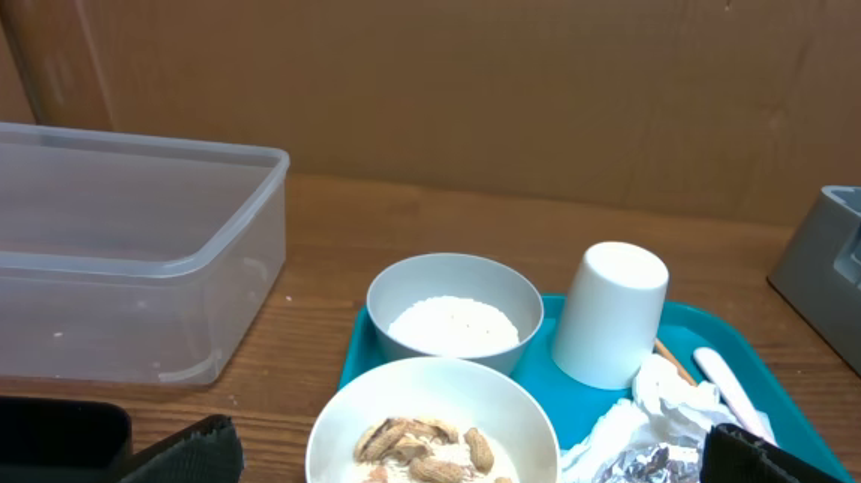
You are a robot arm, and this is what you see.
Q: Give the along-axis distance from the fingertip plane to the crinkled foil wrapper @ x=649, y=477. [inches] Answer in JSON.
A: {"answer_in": 4.2}
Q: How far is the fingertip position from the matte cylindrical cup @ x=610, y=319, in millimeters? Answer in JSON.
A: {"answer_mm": 237}
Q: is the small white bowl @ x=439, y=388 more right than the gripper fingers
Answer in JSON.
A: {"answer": false}
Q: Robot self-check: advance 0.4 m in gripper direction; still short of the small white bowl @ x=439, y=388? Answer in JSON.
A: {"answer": false}
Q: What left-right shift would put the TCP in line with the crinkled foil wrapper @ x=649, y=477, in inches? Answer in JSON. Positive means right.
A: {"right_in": 3.6}
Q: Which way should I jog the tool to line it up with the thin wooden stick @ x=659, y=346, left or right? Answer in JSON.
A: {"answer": "right"}
